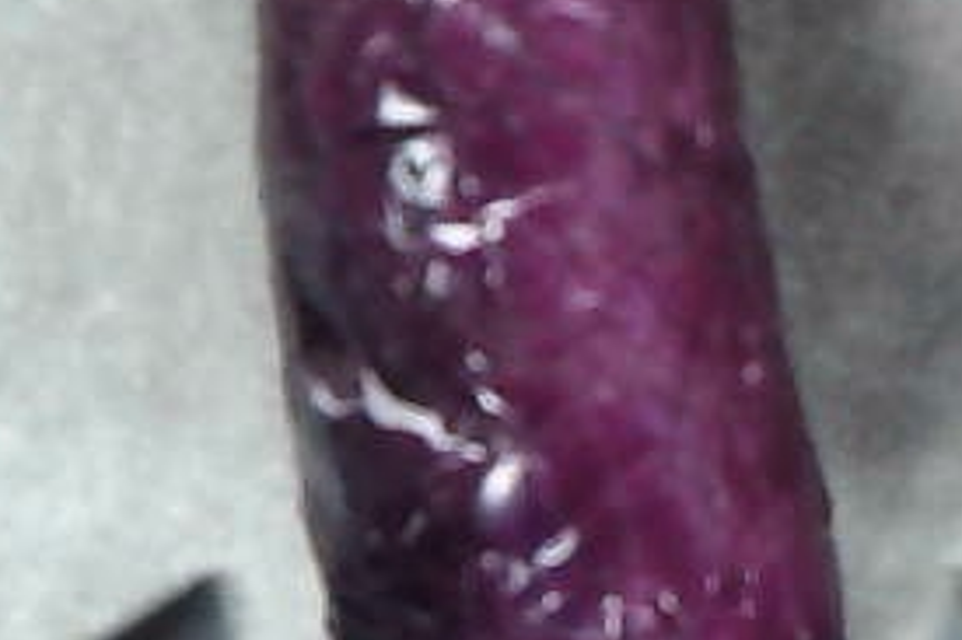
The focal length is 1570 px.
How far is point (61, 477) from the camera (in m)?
0.156
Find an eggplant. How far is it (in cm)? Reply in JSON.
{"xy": [564, 501], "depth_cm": 10.7}
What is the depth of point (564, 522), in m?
0.107
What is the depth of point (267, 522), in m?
0.155
